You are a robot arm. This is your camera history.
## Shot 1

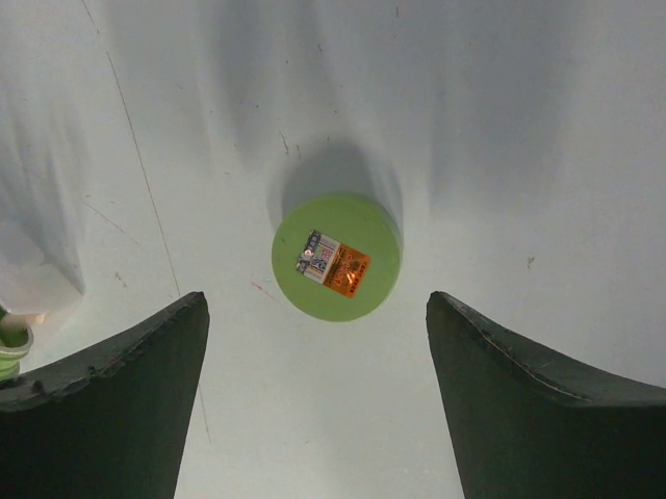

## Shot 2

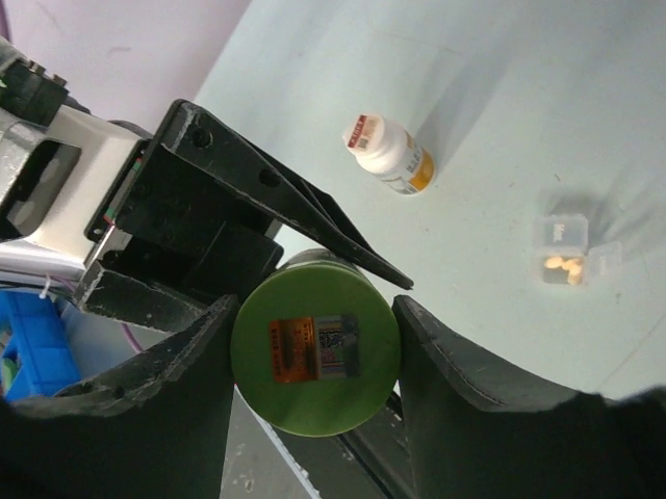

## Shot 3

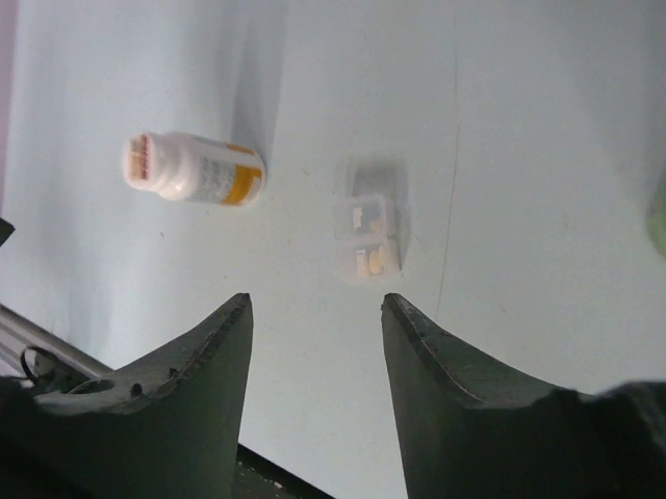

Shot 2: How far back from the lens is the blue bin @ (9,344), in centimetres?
76.8
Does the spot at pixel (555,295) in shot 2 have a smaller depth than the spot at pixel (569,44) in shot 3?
no
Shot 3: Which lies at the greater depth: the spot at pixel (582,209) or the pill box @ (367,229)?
pill box @ (367,229)
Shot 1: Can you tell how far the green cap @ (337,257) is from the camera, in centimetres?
16.8
